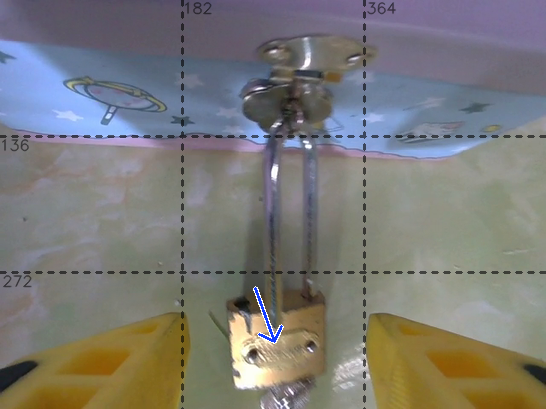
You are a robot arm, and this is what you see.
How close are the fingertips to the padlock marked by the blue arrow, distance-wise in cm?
1.1 centimeters
